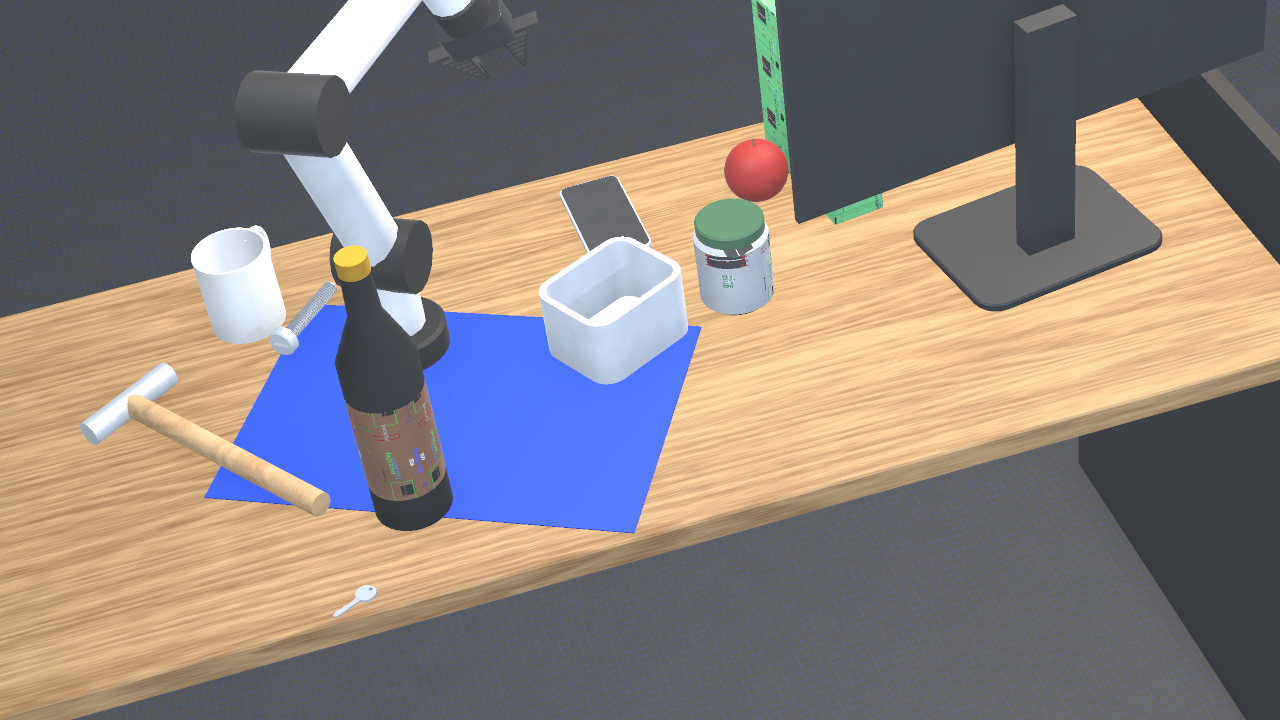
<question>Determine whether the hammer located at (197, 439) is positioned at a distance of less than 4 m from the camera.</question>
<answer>Yes</answer>
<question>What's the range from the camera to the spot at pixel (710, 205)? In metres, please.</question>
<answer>2.26 m</answer>
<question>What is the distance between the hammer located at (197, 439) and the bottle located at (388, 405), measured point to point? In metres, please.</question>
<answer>0.30 m</answer>
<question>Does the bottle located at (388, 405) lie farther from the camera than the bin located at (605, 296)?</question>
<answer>No</answer>
